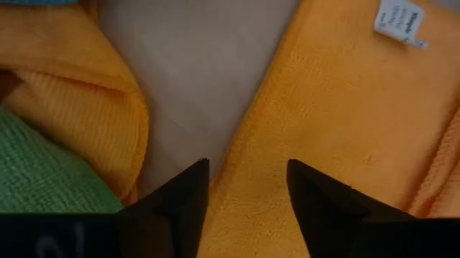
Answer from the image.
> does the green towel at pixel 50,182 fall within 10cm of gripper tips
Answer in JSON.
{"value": true}
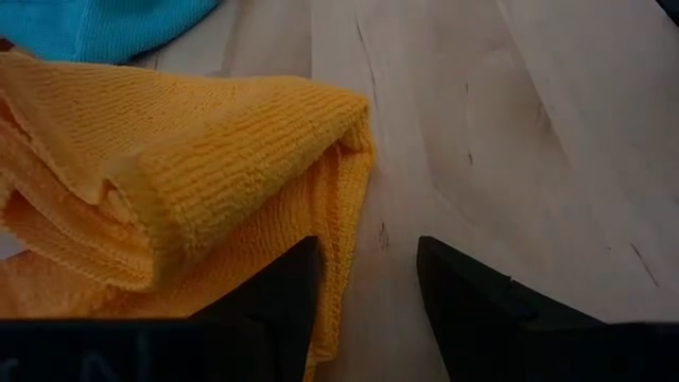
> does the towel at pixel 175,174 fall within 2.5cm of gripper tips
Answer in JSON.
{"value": false}
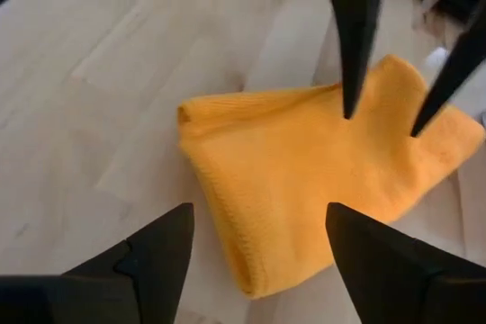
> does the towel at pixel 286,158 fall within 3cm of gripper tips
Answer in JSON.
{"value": false}
